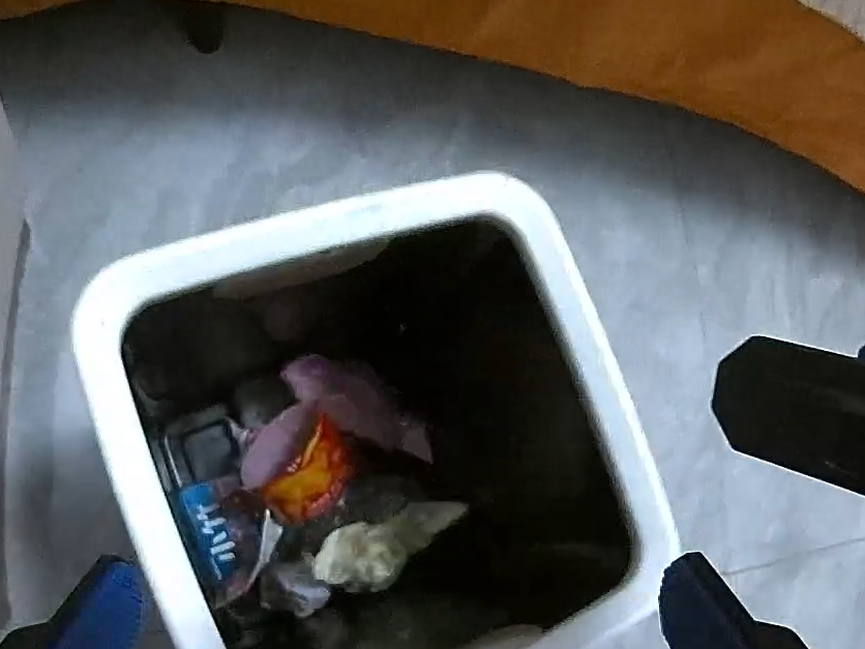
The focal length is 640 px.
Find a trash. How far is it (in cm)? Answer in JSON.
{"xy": [362, 555], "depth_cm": 45.3}
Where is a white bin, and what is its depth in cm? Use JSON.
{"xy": [558, 429], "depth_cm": 29.5}
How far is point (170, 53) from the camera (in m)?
0.545
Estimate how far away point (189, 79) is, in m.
0.546
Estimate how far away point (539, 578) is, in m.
0.335
